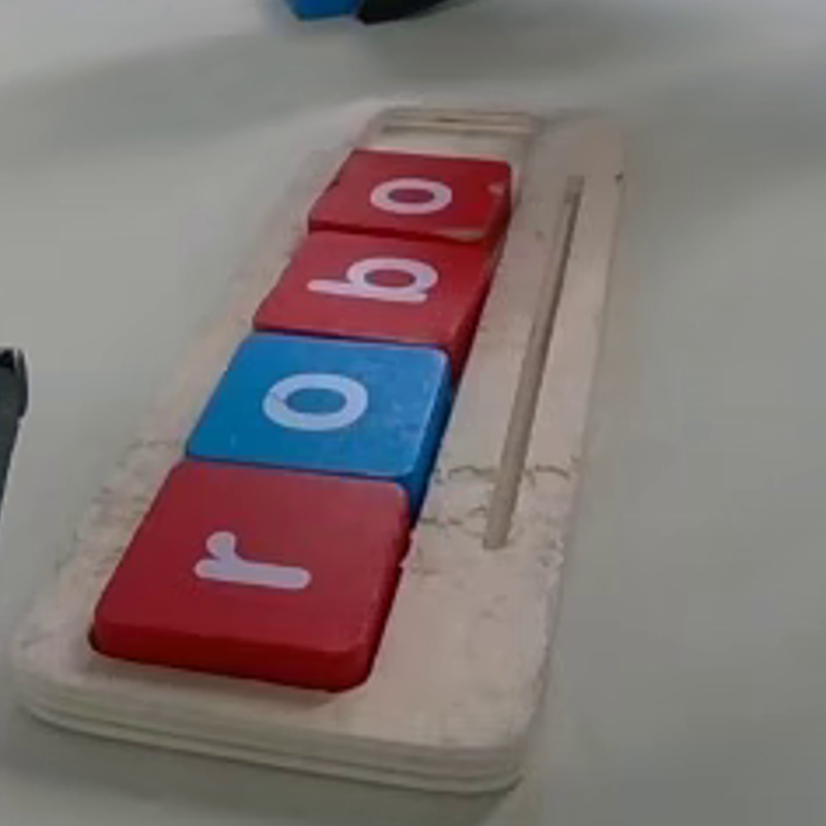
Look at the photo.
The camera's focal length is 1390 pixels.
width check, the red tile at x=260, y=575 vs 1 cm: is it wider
yes
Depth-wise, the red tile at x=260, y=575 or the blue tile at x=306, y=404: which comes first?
the red tile
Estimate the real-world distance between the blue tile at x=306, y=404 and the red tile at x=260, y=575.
31 mm
